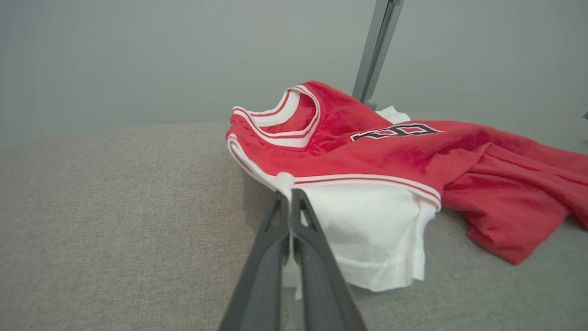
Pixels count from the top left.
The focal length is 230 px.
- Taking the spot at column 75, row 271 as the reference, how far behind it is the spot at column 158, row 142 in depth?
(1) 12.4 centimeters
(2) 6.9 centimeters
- 1
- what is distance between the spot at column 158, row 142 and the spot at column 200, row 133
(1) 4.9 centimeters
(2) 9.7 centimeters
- 1
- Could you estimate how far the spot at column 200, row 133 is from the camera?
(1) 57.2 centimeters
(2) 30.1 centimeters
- 2
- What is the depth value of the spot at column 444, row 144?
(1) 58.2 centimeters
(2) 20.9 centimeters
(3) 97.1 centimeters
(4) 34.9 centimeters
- 2
